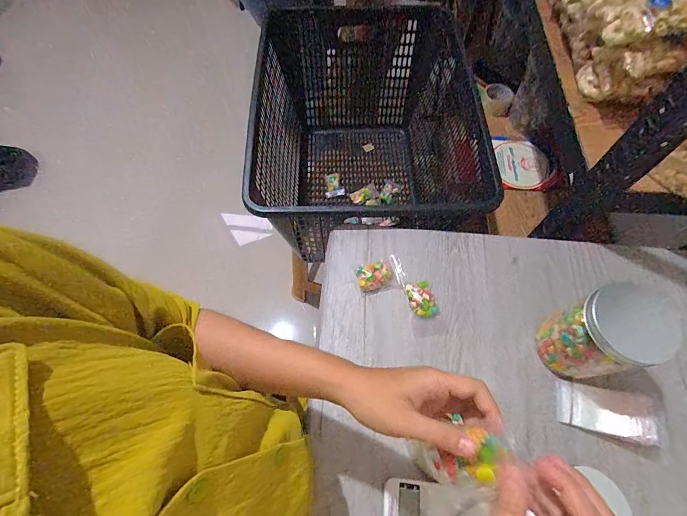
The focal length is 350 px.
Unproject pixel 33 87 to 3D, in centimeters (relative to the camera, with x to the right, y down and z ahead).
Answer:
(-43.1, -23.7, 48.4)

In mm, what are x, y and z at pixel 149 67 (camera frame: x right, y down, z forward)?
(-249, -244, 448)

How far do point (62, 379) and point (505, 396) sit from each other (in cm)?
46.1

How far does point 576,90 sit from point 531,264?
0.997 feet

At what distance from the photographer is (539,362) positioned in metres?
0.474

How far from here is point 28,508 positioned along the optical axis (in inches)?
5.04

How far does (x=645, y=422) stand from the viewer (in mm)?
416

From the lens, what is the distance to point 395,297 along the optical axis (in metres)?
0.508

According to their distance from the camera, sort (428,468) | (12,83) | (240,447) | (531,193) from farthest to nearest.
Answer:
1. (531,193)
2. (12,83)
3. (428,468)
4. (240,447)

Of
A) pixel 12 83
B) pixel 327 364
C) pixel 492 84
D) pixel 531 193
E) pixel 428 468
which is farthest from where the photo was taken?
pixel 492 84

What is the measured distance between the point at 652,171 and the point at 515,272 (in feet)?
0.693

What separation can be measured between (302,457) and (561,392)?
0.352 meters

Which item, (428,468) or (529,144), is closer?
(428,468)

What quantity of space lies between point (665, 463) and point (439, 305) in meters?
0.334

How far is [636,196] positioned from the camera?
507 millimetres

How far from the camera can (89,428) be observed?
0.168 m

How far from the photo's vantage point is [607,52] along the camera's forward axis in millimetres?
525

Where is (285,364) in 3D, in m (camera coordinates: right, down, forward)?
(-0.049, 0.090, 0.296)

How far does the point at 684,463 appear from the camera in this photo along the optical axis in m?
0.432

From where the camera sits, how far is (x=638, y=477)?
43.2 cm

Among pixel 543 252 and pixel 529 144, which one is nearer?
pixel 543 252

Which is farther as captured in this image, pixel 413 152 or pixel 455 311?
pixel 413 152

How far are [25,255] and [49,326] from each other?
46 millimetres
